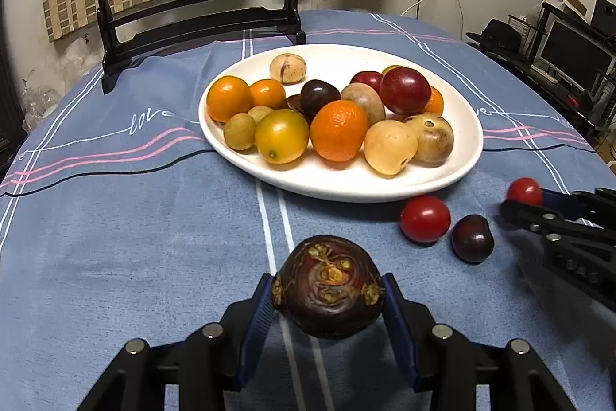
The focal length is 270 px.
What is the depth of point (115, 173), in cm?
18.5
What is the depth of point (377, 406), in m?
0.107
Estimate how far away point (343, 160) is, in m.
0.192
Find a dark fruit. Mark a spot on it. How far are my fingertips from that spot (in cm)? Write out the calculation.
Where the fingertips would meet: pixel (325, 280), depth ≈ 13.1 cm
Dark fruit: pixel (328, 285), depth ≈ 10.2 cm
Ahead = object depth − fingertip depth = 10.2 − 13.1 = -2.9 cm
Right of the fingertips ≈ 0.1 cm
Down from the fingertips ≈ -0.6 cm
Total distance = √(ahead² + right² + down²) = √((-2.9)² + 0.1² + (-0.6)²) = 3.0 cm
